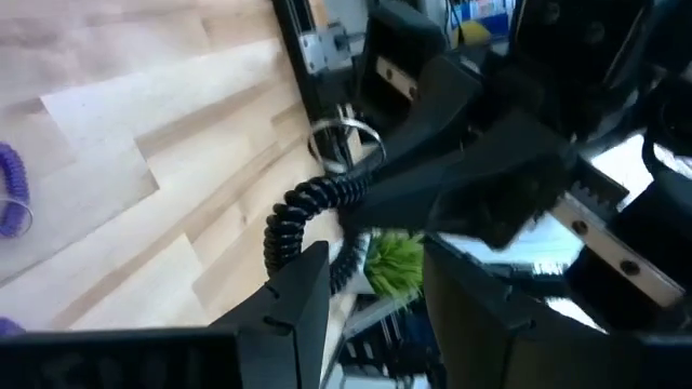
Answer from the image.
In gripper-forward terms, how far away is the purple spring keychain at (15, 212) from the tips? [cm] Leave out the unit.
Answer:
8.4
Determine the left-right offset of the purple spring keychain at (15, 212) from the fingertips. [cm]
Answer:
19.9 left
